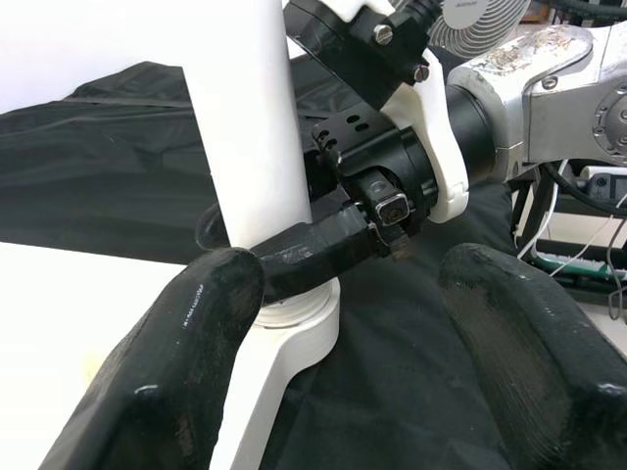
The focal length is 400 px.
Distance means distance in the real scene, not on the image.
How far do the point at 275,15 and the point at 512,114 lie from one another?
4.00 inches

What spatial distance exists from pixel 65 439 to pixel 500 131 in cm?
17.3

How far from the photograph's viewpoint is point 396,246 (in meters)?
0.151

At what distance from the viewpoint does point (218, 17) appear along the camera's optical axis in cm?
12.3

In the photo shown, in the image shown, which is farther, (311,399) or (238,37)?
(311,399)

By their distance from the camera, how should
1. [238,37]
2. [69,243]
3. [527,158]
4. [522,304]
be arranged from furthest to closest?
[69,243]
[527,158]
[238,37]
[522,304]

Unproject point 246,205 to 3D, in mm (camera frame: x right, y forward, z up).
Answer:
(-27, 154, 12)

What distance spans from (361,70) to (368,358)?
163 mm

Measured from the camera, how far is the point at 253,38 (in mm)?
128

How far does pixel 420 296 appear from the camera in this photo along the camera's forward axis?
0.258 meters

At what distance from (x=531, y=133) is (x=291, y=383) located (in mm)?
175

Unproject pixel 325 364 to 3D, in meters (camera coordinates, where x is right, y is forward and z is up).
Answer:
(0.006, 0.230, -0.074)

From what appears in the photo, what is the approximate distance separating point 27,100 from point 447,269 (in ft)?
2.179

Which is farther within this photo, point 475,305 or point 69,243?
point 69,243

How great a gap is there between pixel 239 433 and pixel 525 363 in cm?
13.5

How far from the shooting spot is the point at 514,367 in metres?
0.068

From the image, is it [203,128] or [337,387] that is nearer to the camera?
[203,128]

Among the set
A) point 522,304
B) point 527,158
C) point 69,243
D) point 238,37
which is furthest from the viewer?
point 69,243

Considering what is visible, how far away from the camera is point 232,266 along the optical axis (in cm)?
8.6

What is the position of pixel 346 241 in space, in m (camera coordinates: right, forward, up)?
(0.012, 0.147, -0.002)

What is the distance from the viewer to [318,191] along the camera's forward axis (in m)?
0.186

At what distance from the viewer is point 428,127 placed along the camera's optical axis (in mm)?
146

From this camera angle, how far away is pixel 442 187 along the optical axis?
156 millimetres
